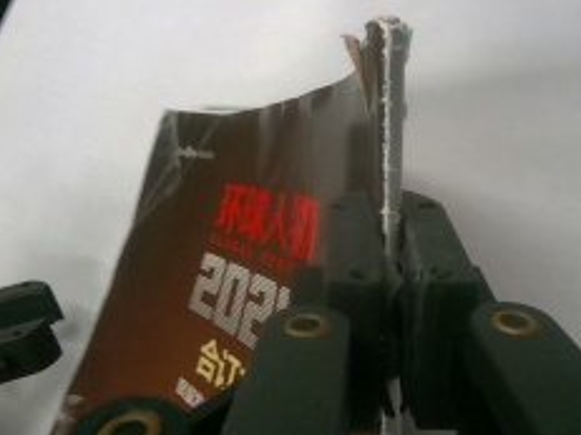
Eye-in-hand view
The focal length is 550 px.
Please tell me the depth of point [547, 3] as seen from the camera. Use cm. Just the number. 17.5
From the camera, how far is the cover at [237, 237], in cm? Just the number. 22.4
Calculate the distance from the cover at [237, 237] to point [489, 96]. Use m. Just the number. 0.110
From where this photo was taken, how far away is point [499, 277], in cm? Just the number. 15.7
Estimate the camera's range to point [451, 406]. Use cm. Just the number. 8.0
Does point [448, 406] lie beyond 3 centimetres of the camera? Yes
